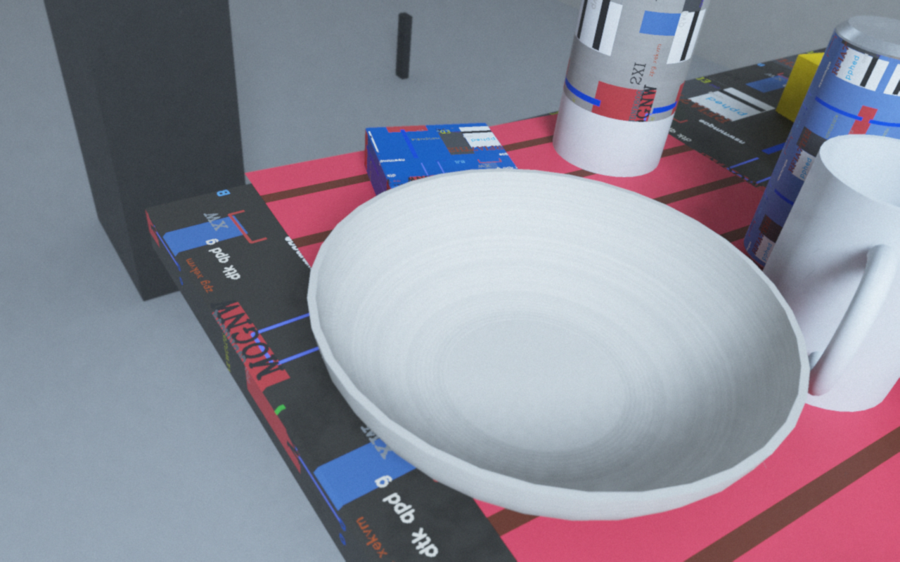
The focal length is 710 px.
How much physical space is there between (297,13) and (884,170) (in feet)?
10.62

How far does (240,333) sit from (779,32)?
3232mm

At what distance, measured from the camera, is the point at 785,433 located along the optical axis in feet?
0.77

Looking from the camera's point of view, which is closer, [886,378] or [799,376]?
[799,376]

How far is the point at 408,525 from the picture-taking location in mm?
255

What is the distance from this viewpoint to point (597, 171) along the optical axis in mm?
475

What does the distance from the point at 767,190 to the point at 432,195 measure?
0.623 feet

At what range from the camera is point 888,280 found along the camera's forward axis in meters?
0.26

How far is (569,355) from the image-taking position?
327 millimetres

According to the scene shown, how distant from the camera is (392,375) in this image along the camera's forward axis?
0.974ft

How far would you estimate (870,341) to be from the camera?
29.6 centimetres

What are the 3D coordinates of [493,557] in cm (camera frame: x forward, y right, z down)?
(24.9, 1.5, 9.7)

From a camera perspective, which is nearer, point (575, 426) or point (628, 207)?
point (575, 426)

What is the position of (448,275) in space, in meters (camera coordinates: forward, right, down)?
(0.348, -0.001, -0.003)

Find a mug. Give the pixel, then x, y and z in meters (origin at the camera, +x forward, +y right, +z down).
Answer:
[835, 266], at (0.288, 0.156, -0.006)

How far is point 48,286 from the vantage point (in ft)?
5.34

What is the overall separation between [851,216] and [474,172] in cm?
16.5

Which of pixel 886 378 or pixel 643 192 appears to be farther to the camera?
pixel 643 192
